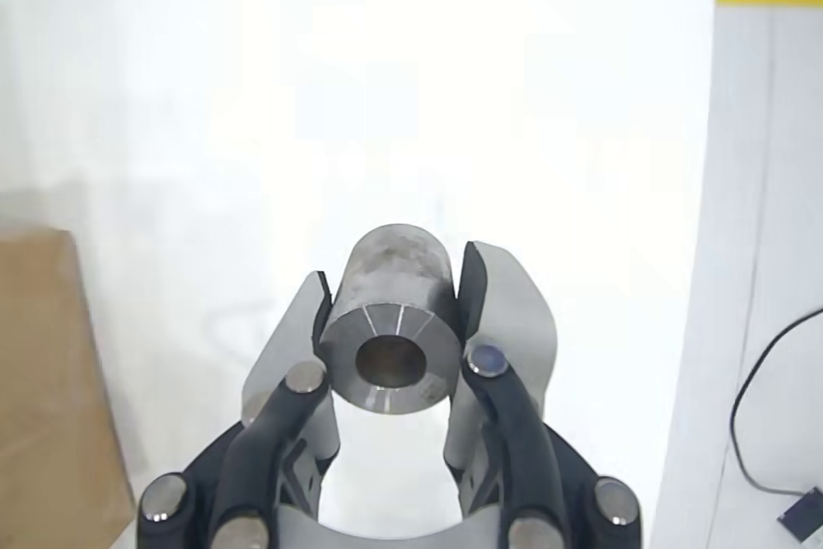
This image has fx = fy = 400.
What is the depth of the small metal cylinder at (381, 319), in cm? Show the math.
True size ≈ 3.1 cm
Edges: (328, 319), (457, 319)
Size in the image = 457 - 328 = 129 px
Depth = focal length × true size / size in the image = 400 × 3.1 / 129 = 9.6 cm
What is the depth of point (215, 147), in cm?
24.7
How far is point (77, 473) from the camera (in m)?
0.256
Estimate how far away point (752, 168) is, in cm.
76.5
